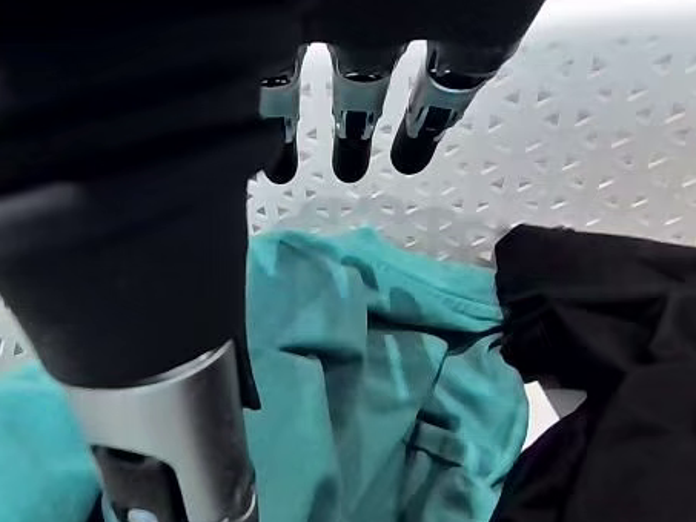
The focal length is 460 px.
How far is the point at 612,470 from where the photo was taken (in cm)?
14.1

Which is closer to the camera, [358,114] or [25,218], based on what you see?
[25,218]

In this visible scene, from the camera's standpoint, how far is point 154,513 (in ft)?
0.21

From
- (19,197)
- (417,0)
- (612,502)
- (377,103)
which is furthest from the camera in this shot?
(377,103)

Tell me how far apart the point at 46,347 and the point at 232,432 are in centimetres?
2.9

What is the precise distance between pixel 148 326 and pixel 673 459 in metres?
0.15

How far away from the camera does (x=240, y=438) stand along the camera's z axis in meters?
0.07

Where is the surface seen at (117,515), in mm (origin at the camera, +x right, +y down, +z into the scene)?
(-35, 39, 65)

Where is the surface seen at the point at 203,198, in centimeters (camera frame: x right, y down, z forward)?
(-1.5, -0.7, 4.9)

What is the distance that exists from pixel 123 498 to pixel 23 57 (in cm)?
5.8

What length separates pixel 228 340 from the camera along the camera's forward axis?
0.06 metres

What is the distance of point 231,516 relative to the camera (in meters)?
0.07

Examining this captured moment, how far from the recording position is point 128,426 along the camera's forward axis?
57mm

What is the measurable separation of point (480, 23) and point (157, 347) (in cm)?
6.8

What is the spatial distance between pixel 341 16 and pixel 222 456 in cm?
6.5

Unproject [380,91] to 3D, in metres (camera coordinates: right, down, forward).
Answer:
(0.009, -0.054, 0.155)

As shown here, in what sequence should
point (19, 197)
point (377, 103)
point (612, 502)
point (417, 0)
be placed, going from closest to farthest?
point (19, 197), point (417, 0), point (612, 502), point (377, 103)

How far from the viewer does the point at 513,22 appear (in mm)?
80

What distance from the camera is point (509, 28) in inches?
3.18

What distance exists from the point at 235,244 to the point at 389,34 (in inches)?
1.63

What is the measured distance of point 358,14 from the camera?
2.65 inches

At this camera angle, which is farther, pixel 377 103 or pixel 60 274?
pixel 377 103
